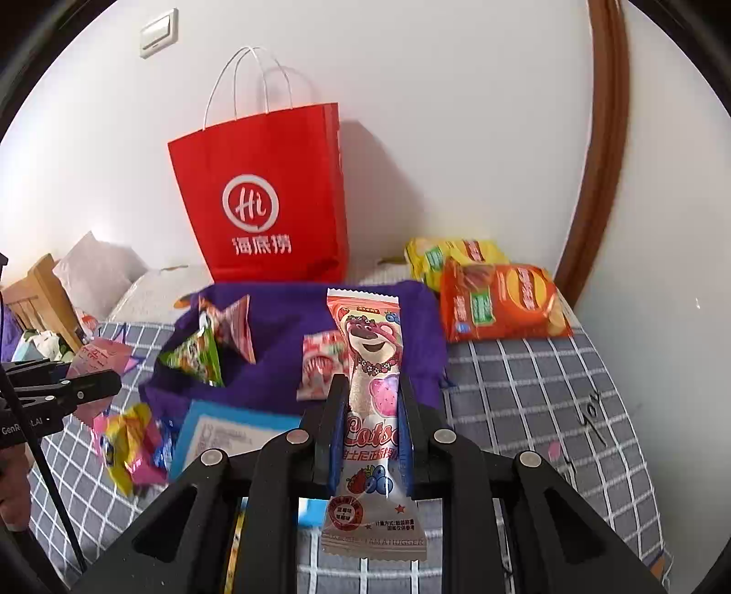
**Question:** What is the depth value of point 388,369?
**Answer:** 4.5 in

**Question:** Is point 311,257 in front of point 586,310, as seen from the camera? True or false?
**Answer:** true

**Question:** Report the depth value at point 281,424.
**Answer:** 8.3 in

**Question:** I'd like to know the distance between point 374,222 and point 388,369.
**Answer:** 16.1 in

**Question:** Is point 240,113 or point 332,409 the nearer one?
**Answer:** point 332,409

**Question:** What's the camera depth reading for point 374,222?
**Answer:** 18.9 in

